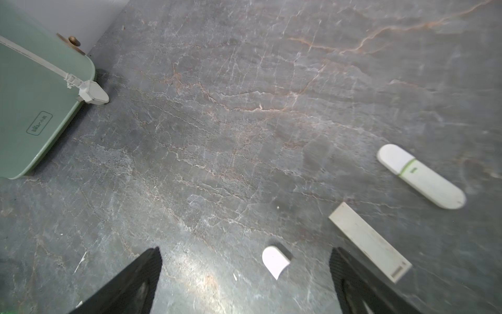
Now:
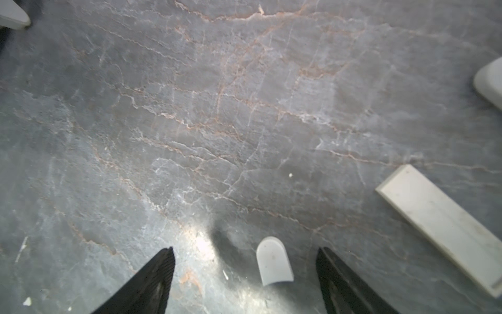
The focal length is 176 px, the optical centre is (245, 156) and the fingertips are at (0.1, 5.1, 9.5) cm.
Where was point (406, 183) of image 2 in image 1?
[342, 213]
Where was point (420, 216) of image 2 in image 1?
[351, 233]
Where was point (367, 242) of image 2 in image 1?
[325, 251]
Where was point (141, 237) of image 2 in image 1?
[176, 251]
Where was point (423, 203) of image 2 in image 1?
[352, 225]
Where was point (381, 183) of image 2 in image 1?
[331, 213]
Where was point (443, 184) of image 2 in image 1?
[366, 214]
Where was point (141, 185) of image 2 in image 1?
[179, 212]
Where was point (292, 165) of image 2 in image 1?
[279, 201]
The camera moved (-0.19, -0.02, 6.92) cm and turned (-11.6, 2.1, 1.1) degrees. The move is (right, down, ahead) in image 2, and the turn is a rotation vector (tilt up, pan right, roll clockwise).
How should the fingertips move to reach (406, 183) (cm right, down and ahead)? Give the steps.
In image 1: (342, 213)
Lens distortion: small
With the camera's turn undone = (342, 213) rotated by (11.6, -2.1, -1.1) degrees = (331, 173)
Disparity in x = 331 - 406 = -75 px
Pixels from centre = 331 - 245 = 86 px
Depth = (focal length · move right - pixels from centre · move ahead) / disparity = (176 · (-0.19) - 86 · 6.92) / (-75) = (-33.44 - 595.12) / (-75) = -628.56 / (-75) = 8.4 cm
Right of the camera = (x - centre x) · depth / focal length = (406 - 245) · 8.4 / 176 = 7.7 cm
Down from the camera = (y - centre y) · depth / focal length = (183 - 156) · 8.4 / 176 = 1.3 cm
From the fingertips = (right, down, depth) - fingertips = (7.7, 1.3, 8.4) - (0.1, 5.1, 9.5) = (7.6, -3.8, -1.1) cm
Between the fingers? no
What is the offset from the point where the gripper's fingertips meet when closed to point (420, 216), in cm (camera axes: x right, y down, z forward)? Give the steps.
In image 1: (351, 233)
Lens distortion: small
With the camera's turn undone = (351, 233) rotated by (11.6, -2.1, -1.1) degrees = (337, 191)
Disparity in x = 337 - 420 = -83 px
Pixels from centre = 337 - 245 = 92 px
Depth = (focal length · move right - pixels from centre · move ahead) / disparity = (176 · (-0.19) - 92 · 6.92) / (-83) = (-33.44 - 636.64) / (-83) = -670.08 / (-83) = 8.1 cm
Right of the camera ≈ 8.1 cm
Down from the camera ≈ 2.6 cm
From the fingertips = (right, down, depth) - fingertips = (8.1, 2.6, 8.1) - (0.1, 5.1, 9.5) = (8.0, -2.5, -1.4) cm
Between the fingers? no
